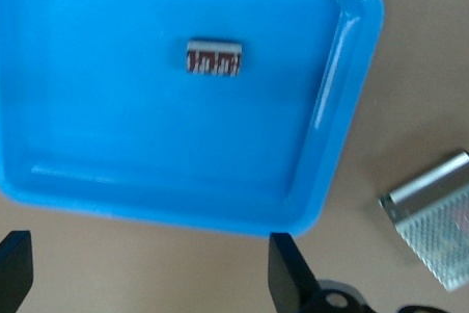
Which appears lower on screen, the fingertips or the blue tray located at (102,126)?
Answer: In the shot, the fingertips appear lower than the blue tray located at (102,126).
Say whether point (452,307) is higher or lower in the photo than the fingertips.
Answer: Point (452,307) is lower in the photo.
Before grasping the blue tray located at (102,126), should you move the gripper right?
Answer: No
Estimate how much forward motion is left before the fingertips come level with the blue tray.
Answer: The along-axis distance from the fingertips to the blue tray works out to 24.5 cm.
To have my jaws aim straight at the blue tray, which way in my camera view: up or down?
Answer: To point straight at the blue tray, the robot's hand shifts in its camera picture up.
